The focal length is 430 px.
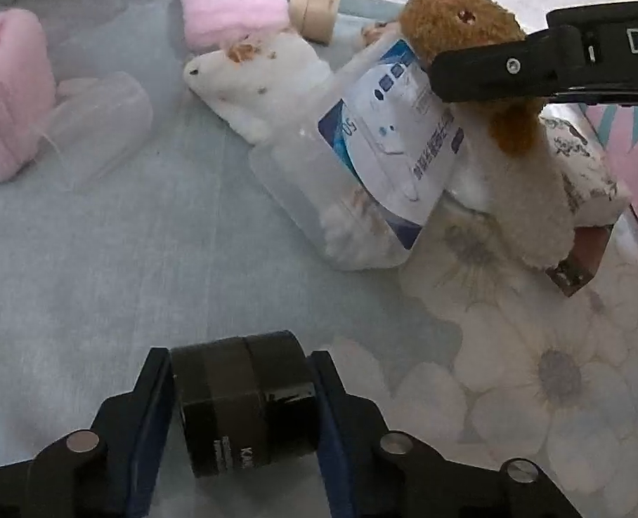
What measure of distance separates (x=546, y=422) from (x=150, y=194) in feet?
0.607

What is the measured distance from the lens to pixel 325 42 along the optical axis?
229 mm

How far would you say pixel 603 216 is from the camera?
18.7cm

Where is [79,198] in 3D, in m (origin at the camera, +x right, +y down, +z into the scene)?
(-0.090, -0.024, 0.145)

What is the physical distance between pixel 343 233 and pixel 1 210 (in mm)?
132

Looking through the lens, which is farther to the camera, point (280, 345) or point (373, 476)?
point (280, 345)

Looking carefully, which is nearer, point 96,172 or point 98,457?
point 98,457

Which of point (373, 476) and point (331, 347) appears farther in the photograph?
point (331, 347)

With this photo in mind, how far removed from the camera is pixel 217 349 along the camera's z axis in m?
0.105

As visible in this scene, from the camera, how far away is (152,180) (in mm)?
158

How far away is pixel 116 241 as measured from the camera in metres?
0.141

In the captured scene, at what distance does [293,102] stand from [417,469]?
0.485ft

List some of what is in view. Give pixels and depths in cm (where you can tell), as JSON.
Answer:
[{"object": "clear plastic cup", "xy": [100, 118]}, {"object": "small black jar", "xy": [244, 403], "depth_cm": 9.4}]

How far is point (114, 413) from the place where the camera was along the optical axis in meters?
0.081

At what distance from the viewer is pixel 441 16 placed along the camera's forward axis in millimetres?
146

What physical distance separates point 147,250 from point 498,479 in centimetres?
12.8

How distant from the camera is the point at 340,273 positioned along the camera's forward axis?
15.9 centimetres

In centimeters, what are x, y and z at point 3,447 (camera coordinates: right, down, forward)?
(-9.1, 5.6, 9.3)
